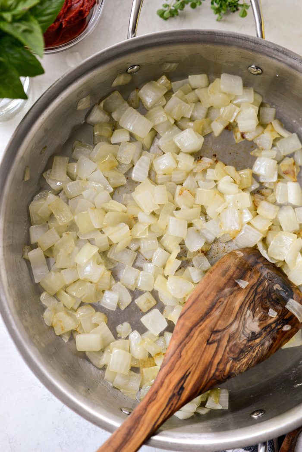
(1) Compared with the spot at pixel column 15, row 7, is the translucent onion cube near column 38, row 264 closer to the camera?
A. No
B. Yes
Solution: A.
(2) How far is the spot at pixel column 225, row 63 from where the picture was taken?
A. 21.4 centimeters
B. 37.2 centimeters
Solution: B.
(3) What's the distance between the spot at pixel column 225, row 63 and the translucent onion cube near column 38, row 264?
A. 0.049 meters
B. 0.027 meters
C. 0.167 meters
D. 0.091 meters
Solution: C.
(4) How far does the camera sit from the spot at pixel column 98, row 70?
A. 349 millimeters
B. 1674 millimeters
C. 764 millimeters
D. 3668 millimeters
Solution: A.
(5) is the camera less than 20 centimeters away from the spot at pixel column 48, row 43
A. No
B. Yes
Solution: A.
